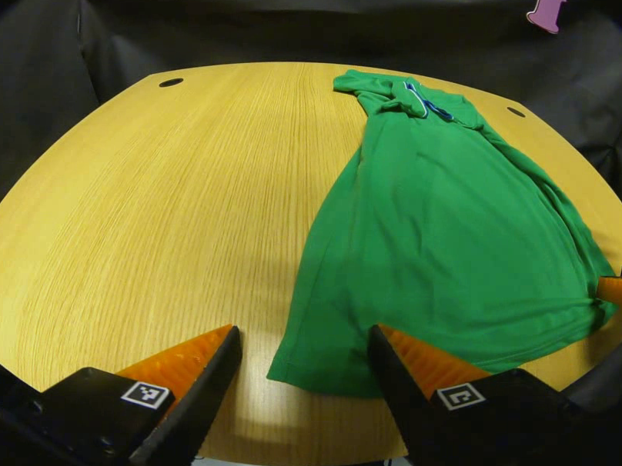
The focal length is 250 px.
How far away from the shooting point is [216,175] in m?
0.194

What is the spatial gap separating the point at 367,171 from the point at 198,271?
15.3 centimetres

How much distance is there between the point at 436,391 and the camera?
2.52 inches

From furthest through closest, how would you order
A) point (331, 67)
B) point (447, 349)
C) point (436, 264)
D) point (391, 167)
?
point (331, 67)
point (391, 167)
point (436, 264)
point (447, 349)

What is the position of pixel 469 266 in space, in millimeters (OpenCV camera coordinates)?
(112, 28, 147)

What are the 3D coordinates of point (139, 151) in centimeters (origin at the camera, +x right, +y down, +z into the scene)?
(-19.5, -10.2, 21.6)

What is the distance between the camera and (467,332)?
0.396 ft

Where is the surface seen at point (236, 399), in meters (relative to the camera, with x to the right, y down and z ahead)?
(-0.040, 0.105, 0.102)

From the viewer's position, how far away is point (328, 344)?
0.122m

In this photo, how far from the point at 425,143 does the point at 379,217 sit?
12.8 centimetres

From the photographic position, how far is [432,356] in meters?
0.091

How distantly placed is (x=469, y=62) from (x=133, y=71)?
3.068 ft

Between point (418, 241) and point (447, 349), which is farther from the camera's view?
point (418, 241)

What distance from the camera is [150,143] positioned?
0.226 meters

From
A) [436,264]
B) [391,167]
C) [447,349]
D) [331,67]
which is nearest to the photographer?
[447,349]

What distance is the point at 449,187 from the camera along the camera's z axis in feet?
0.602

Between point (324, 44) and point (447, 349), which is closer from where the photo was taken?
point (447, 349)

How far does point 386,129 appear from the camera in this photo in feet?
0.752

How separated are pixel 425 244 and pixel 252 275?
11.4 centimetres

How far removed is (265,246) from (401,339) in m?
0.104

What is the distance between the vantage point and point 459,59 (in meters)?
0.406
